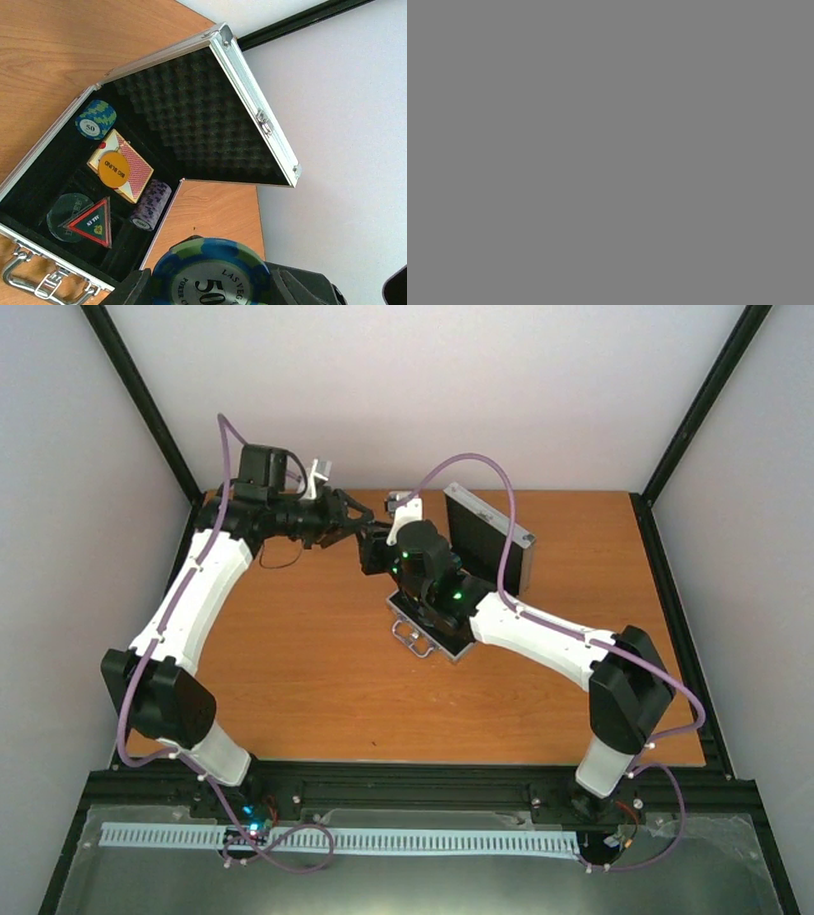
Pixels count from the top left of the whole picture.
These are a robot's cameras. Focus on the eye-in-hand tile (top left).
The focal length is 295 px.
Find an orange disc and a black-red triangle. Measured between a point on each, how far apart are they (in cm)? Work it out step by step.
Orange disc: at (112, 167), depth ≈ 39.6 cm
Black-red triangle: at (92, 223), depth ≈ 37.5 cm
Gap across the image ≈ 7.6 cm
Depth gap = 39.6 − 37.5 = 2.1 cm
Total distance = √(gap across the image² + depth gap²) = √(7.6² + 2.1²) = 7.9 cm
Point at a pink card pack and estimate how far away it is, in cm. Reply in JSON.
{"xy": [138, 179], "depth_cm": 43.4}
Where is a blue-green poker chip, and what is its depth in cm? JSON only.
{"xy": [210, 284], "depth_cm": 9.5}
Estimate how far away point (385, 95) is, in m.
0.664
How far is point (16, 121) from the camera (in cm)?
33.3
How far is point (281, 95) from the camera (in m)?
0.805
